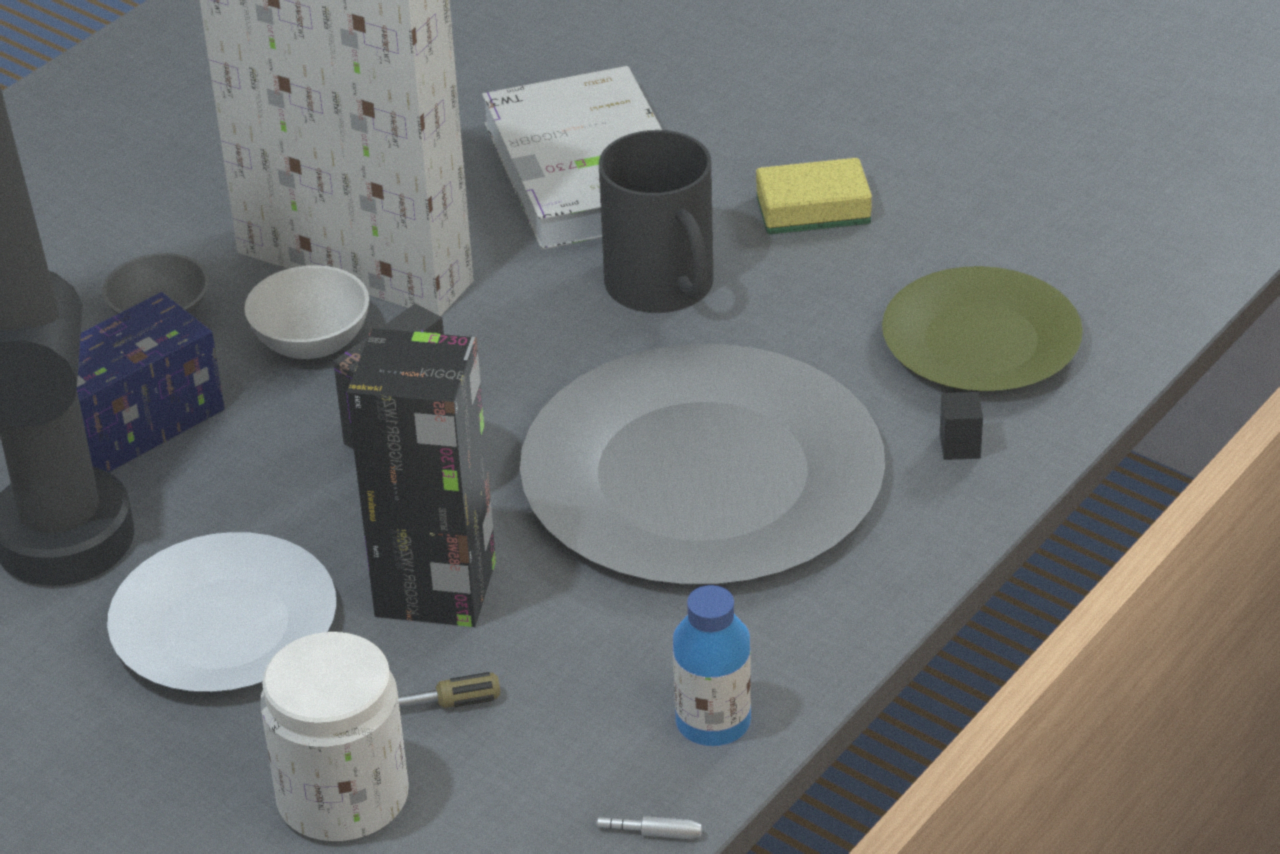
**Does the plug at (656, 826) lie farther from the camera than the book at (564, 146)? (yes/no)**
no

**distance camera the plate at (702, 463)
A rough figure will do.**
Close to 2.2 m.

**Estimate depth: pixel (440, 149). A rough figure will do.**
Pixel (440, 149) sits about 2.2 m away.

